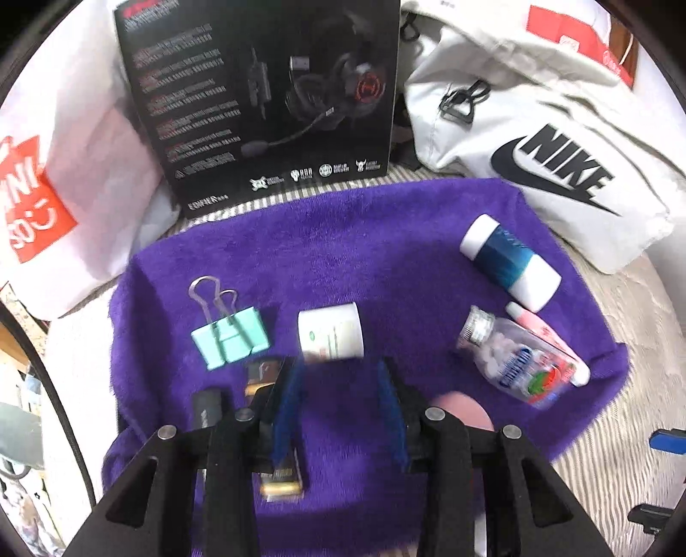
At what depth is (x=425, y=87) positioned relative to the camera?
177 millimetres

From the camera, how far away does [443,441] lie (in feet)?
0.201

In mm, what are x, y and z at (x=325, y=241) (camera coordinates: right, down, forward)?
(-10, -41, 188)

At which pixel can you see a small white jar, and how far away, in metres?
(331, 331), 0.130 metres

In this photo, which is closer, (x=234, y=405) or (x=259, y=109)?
(x=234, y=405)

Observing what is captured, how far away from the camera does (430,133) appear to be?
20.5 cm

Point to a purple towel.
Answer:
(343, 240)

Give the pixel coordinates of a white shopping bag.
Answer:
(52,184)

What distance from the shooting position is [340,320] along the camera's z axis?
0.132 meters

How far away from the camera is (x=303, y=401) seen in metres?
0.136

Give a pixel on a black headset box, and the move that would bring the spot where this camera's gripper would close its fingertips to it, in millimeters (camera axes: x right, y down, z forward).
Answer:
(266, 94), offset (-55, -187, 19)

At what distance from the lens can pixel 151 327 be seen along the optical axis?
0.146 m

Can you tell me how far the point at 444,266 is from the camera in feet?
0.595

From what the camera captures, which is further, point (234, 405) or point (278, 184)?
point (278, 184)

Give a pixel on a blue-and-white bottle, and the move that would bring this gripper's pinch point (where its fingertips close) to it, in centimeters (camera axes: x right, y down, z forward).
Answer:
(510, 262), offset (11.6, -5.9, 1.8)

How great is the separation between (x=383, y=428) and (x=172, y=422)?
0.126m

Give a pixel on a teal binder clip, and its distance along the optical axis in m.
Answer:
[232, 334], 0.143 m

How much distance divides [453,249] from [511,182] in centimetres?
9.5

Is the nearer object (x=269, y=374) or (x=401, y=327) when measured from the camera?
(x=269, y=374)

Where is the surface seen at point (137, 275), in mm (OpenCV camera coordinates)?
(-148, -16, 152)

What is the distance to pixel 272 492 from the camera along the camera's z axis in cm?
10.3

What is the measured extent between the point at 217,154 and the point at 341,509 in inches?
10.36

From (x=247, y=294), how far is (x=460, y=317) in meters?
0.144
